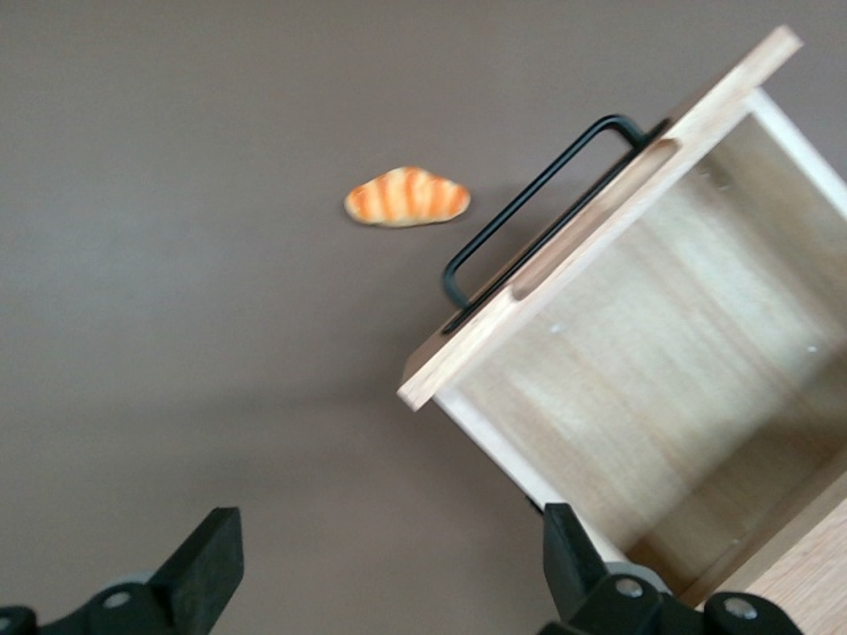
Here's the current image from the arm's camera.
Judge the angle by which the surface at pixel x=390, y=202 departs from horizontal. 11°
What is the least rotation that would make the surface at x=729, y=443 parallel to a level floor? 3°
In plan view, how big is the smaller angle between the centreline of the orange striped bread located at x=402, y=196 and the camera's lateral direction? 1°
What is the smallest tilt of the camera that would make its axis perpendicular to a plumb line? 86°
